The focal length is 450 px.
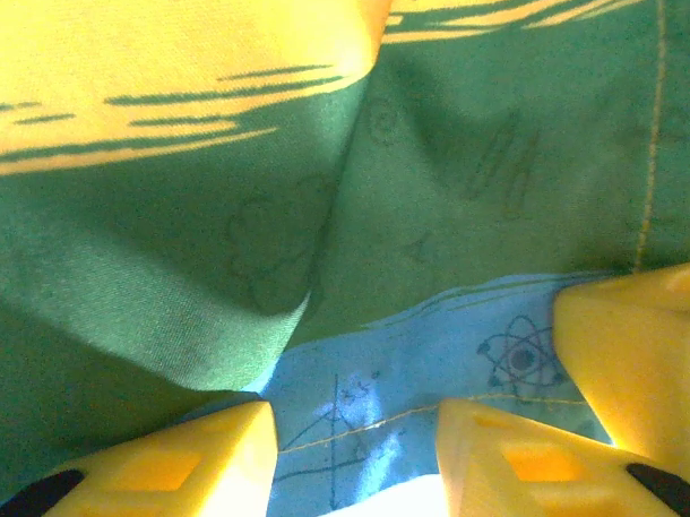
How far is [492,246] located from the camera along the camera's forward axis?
90 mm

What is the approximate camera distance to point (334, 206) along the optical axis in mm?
76

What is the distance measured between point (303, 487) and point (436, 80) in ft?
0.27

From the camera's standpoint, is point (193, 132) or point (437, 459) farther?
point (437, 459)

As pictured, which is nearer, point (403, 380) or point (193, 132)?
point (193, 132)

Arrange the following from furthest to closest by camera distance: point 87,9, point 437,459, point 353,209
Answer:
point 437,459 → point 353,209 → point 87,9

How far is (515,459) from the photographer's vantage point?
7.2 centimetres

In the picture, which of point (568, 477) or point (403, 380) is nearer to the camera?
point (568, 477)

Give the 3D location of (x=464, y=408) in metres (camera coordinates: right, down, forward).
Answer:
(0.022, 0.028, 0.083)

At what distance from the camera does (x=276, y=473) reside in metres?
0.09

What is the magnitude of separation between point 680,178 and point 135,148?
0.358 feet

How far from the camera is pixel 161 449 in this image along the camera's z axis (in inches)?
2.81

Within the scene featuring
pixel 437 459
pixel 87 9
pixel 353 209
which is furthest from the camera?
pixel 437 459

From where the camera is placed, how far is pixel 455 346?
3.73 inches

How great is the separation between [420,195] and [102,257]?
0.05 m

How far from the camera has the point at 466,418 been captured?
8.0cm

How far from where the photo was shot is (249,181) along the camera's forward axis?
0.220 ft

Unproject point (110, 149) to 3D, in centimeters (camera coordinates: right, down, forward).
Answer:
(-3.2, -1.5, 6.0)

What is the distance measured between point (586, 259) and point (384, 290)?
0.05 m

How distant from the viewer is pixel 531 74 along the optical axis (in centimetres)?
8.1

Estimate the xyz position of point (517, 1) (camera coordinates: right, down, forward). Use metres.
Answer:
(0.030, -0.044, 0.075)

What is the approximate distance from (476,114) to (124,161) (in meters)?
0.06
